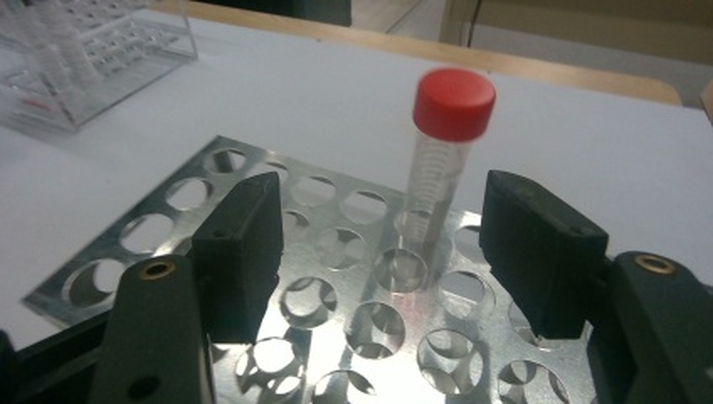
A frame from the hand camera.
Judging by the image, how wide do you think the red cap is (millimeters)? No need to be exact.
19 mm

